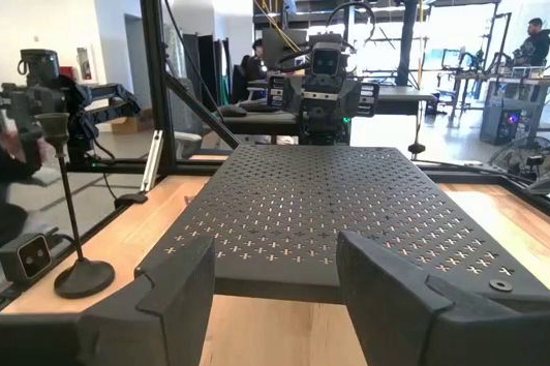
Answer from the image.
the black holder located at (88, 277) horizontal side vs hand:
Left.
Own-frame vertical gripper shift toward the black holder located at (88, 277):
Down.
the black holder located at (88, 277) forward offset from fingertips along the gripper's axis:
24.7 cm.
